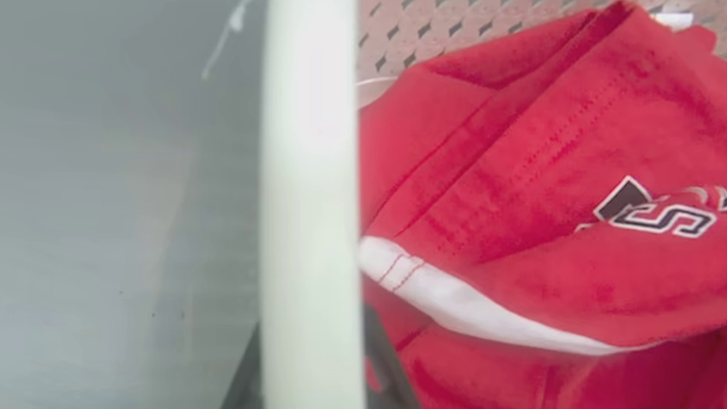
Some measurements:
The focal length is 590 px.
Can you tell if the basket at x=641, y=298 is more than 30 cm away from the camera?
no
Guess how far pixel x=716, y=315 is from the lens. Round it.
~17 cm
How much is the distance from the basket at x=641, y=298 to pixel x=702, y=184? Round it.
~5 cm
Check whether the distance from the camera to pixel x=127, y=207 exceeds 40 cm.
no
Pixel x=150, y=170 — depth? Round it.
~23 cm
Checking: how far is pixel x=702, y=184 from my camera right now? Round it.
~20 cm
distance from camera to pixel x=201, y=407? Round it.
~22 cm
